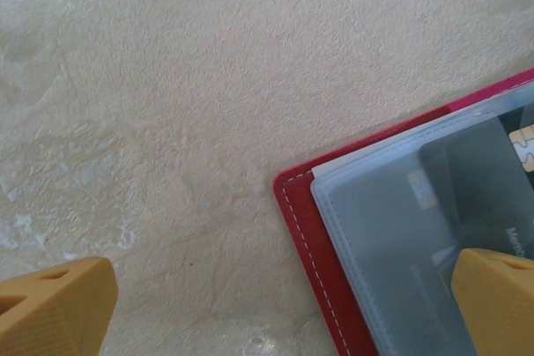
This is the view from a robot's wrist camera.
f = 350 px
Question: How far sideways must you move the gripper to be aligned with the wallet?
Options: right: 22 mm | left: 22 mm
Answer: right: 22 mm

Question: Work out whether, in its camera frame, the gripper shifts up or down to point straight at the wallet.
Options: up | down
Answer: down

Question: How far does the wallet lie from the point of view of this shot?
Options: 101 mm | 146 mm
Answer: 101 mm

